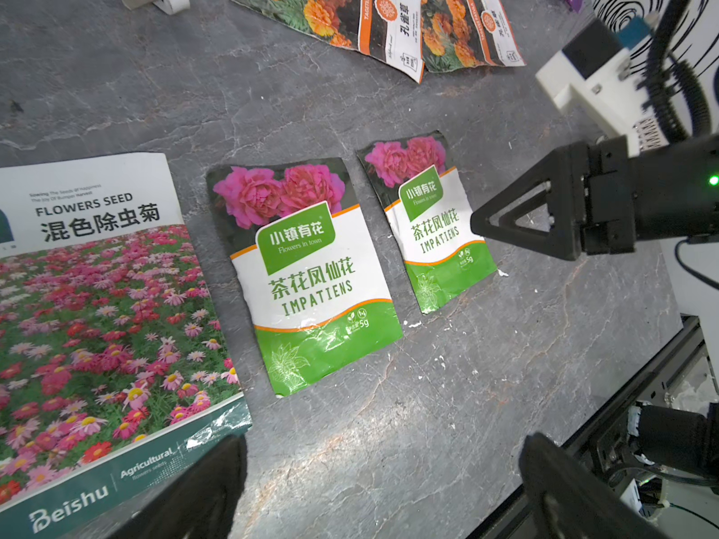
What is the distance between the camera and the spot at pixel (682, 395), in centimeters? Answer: Approximately 42.2 cm.
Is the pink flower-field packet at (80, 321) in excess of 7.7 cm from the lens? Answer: yes
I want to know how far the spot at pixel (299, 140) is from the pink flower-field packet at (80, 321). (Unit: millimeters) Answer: Roughly 171 mm.
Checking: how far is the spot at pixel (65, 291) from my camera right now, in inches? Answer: Somewhere near 6.7 in.
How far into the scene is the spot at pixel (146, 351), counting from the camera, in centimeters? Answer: Roughly 18.0 cm.
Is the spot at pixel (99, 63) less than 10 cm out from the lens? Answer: no
